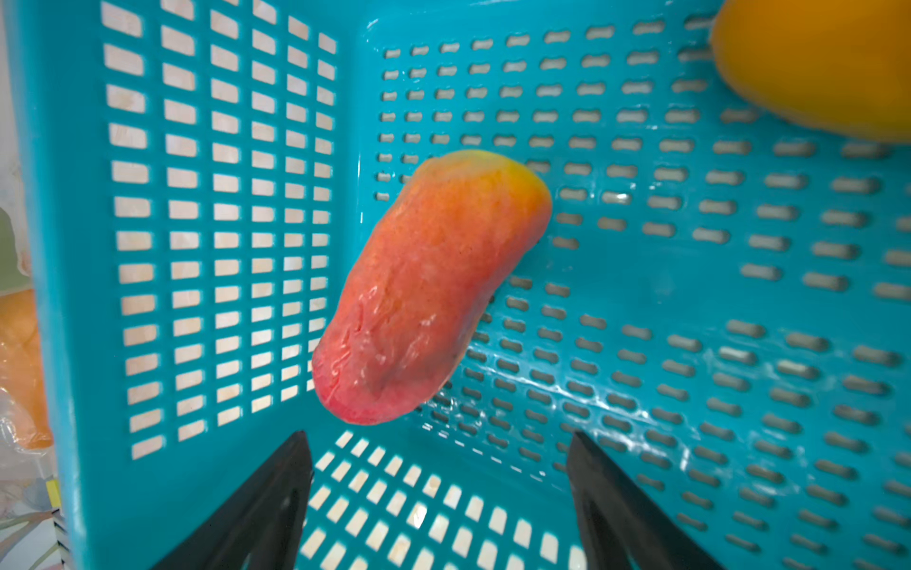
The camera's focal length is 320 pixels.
> Tell me the actual length of the mango. Give it in cm.
About 9.5 centimetres, I think.
> What's the camera depth reading for the yellow fruit (cm)?
It's about 7.5 centimetres away.
> Compared to 10 centimetres, is the mango wider?
No.
